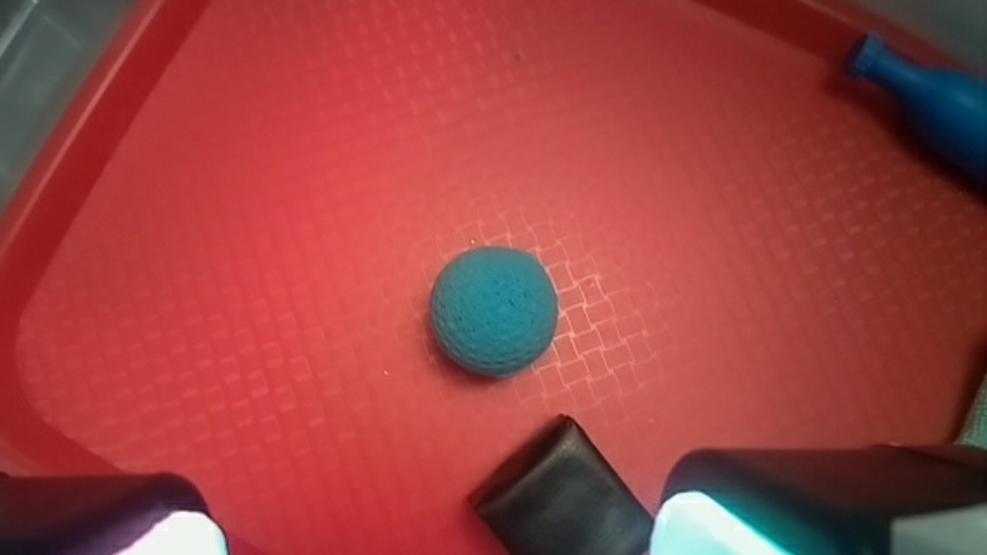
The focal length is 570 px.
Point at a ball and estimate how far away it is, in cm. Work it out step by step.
Pixel: (491, 305)
Edges: (494, 248), (494, 376)
Span in pixels = 376 - 248 = 128 px
True span ≈ 4.0 cm
Distance = focal length × true span / span in pixels = 570 × 4.0 / 128 = 17.8 cm
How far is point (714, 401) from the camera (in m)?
0.201
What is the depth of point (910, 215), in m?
0.211
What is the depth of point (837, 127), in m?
0.219
